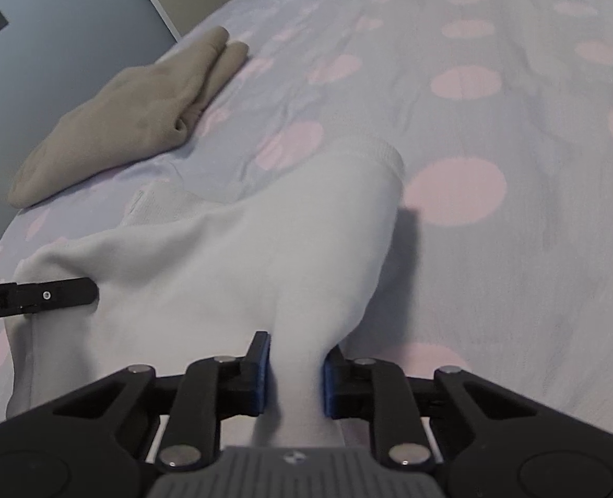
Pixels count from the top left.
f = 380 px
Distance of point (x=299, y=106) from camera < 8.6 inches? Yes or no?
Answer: no
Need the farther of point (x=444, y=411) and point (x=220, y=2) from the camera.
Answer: point (x=220, y=2)
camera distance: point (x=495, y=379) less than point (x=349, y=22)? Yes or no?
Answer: yes
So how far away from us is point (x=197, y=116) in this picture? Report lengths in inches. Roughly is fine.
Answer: 19
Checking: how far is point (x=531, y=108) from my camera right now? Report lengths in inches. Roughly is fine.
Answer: 11
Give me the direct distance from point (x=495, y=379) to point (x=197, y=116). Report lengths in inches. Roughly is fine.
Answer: 18
